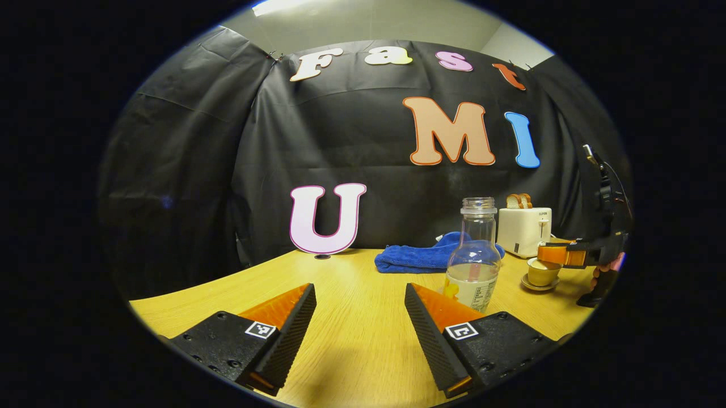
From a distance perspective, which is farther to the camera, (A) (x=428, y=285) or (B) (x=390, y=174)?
(B) (x=390, y=174)

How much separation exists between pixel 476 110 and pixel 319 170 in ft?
2.317

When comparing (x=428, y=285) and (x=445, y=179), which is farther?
(x=445, y=179)

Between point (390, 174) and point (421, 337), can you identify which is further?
point (390, 174)

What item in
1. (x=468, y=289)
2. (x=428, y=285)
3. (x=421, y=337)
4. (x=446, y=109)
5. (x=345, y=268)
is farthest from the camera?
(x=446, y=109)

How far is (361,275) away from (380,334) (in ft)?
0.735

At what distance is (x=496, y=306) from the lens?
17.7 cm

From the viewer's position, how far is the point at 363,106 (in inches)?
23.84

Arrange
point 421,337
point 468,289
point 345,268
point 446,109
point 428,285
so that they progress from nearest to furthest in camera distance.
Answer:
point 421,337 → point 468,289 → point 428,285 → point 345,268 → point 446,109

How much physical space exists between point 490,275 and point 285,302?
0.644 feet

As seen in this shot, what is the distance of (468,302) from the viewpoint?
149 millimetres

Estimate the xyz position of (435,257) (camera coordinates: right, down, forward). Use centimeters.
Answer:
(18.6, 14.4, 42.0)

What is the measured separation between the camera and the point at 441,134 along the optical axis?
57.5 cm

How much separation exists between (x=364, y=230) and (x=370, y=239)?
4.3 centimetres

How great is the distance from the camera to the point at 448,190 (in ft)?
1.973

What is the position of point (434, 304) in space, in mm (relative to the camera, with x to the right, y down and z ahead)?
(51, 78, 105)

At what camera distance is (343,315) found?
21.8 centimetres

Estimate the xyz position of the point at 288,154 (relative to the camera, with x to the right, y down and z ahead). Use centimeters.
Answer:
(-29.0, -23.6, 64.2)

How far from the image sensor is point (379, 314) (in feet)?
0.728

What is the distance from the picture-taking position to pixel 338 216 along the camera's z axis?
65.5cm

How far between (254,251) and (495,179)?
0.997 meters

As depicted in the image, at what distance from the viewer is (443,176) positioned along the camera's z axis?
59.9cm

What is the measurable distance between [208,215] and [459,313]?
765 mm
